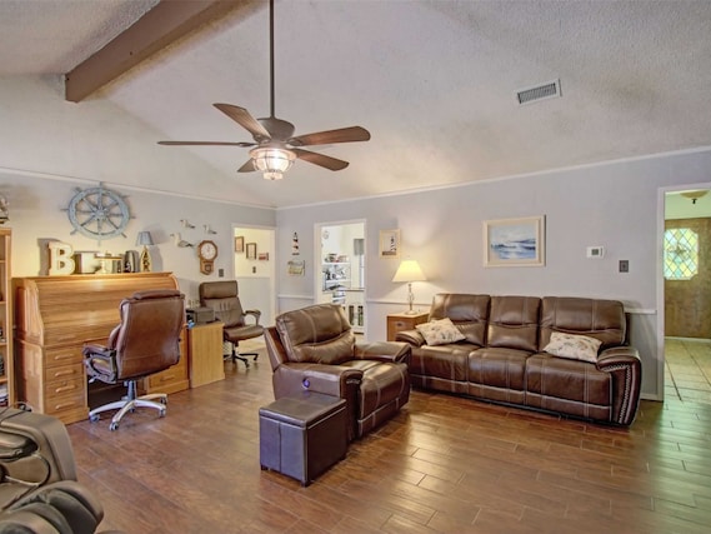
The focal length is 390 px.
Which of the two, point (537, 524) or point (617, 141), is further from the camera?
point (617, 141)

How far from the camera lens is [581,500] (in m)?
2.29

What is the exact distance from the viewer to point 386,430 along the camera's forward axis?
10.7ft

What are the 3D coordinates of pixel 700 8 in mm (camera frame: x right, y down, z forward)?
(2123, -1591, 2403)

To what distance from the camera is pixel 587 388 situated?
3.35 m

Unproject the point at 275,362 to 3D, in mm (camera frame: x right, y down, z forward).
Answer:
(-668, 797, 3317)

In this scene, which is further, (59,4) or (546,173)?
(546,173)

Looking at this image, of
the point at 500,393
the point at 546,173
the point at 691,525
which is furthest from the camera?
the point at 546,173

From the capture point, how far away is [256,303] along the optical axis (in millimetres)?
7326

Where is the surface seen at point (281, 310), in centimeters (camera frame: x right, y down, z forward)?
(-134, 80, 721)

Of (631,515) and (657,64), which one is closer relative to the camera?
(631,515)

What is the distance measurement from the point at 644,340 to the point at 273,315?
217 inches

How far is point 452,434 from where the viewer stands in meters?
3.19

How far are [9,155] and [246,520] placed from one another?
4226 mm

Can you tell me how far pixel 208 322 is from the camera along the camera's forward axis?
483cm

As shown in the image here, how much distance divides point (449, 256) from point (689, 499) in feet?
11.2

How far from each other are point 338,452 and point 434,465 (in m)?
0.67

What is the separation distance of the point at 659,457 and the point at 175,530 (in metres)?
3.18

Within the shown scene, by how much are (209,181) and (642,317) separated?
5723mm

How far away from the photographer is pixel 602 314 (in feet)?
12.9

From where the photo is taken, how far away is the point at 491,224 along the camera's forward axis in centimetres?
492

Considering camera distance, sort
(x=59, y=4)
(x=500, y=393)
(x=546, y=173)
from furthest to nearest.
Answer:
(x=546, y=173)
(x=500, y=393)
(x=59, y=4)

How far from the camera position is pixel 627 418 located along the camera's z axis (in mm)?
3232
